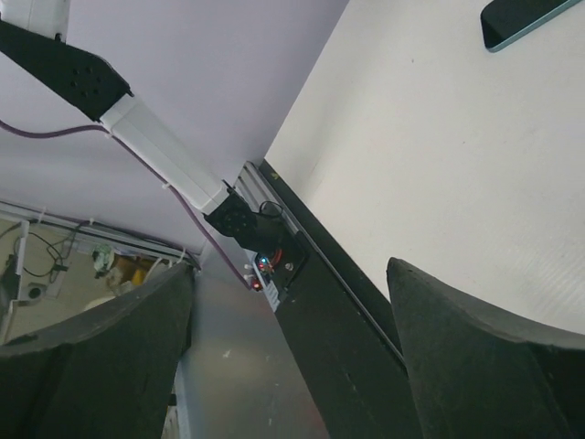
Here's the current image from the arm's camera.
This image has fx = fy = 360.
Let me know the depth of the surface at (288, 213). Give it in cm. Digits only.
65.4
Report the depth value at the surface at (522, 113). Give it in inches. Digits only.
13.8
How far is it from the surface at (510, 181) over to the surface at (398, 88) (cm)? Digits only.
23.9
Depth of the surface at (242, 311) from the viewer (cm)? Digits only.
68.0
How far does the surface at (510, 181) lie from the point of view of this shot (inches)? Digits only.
13.4
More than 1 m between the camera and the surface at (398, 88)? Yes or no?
no
